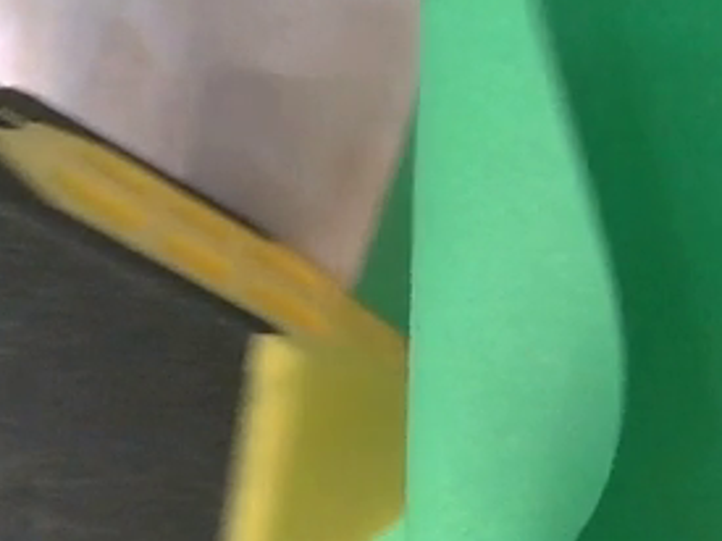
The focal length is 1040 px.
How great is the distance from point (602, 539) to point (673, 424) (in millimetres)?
17

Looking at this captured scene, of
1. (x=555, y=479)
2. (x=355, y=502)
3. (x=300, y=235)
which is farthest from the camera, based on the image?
(x=300, y=235)

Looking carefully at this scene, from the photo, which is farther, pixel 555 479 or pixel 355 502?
pixel 355 502

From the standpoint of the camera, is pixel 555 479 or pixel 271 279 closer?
pixel 555 479

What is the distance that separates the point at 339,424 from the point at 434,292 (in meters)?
0.019

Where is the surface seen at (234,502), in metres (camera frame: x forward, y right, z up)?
(0.106, -0.013, -0.024)

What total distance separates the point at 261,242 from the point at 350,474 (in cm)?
3.6

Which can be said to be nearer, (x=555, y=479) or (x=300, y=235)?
(x=555, y=479)

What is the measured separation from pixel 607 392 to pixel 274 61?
8.1 cm

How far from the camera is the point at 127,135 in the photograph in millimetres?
178

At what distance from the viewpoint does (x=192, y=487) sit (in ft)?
0.343

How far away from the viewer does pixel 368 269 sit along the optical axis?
14.3cm

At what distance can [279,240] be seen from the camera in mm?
153

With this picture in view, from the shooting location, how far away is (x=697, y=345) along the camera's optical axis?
11.1 cm

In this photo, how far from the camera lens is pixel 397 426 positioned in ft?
0.395

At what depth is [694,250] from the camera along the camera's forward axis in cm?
11.1

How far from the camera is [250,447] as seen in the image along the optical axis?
10.5cm

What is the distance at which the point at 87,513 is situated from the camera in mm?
103

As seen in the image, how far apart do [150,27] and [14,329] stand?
0.087 meters

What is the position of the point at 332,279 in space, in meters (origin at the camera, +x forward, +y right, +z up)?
(0.146, -0.004, -0.001)

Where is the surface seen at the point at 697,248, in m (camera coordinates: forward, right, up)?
(0.111, 0.037, 0.002)

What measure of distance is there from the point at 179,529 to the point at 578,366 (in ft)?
0.142

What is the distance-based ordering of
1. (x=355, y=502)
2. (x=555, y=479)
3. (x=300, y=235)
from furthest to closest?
(x=300, y=235), (x=355, y=502), (x=555, y=479)
